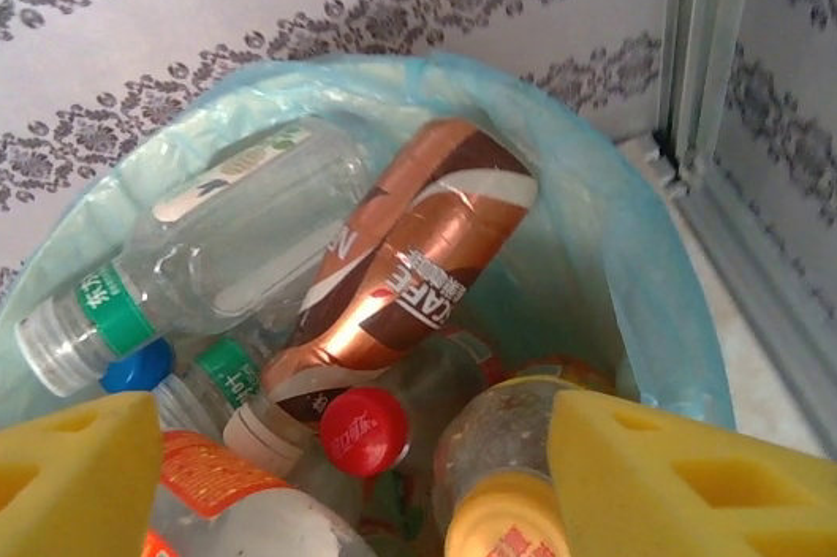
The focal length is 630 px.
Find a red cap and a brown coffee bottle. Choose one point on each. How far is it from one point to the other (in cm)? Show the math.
Red cap: pixel (364, 432), depth ≈ 21.3 cm
Brown coffee bottle: pixel (413, 260), depth ≈ 24.0 cm
Gap in the image plane ≈ 6.0 cm
Depth gap = 24.0 - 21.3 = 2.7 cm
Distance = √(gap in the image plane² + depth gap²) = √(6.0² + 2.7²) = 6.6 cm
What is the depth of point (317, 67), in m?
0.288
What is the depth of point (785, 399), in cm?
40.8
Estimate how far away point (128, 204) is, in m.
0.298
